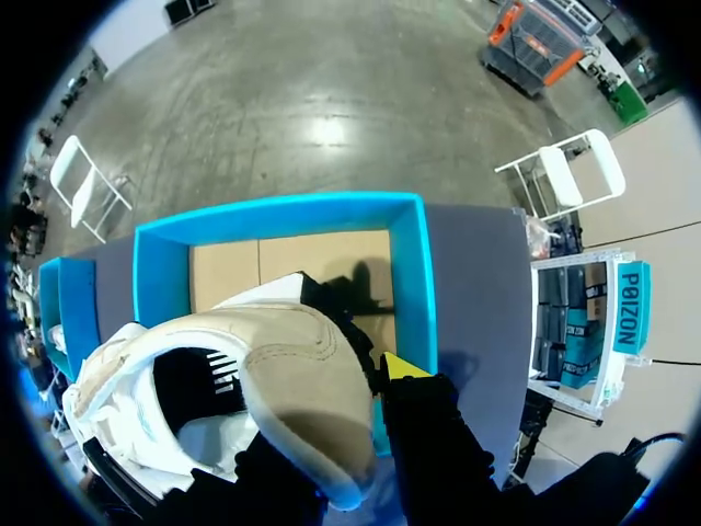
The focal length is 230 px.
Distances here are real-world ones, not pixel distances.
### what is distance between pixel (418, 308) and pixel (291, 80)
Approx. 181.7 cm.

### what is distance between pixel (480, 186) and pixel (282, 128)
Approx. 131.3 cm.

### what is distance between pixel (202, 168) and pixel (180, 244)
Approx. 121.7 cm.

### Of the two, pixel (180, 244) and pixel (202, 168), which one is farther back?
Pixel (202, 168).

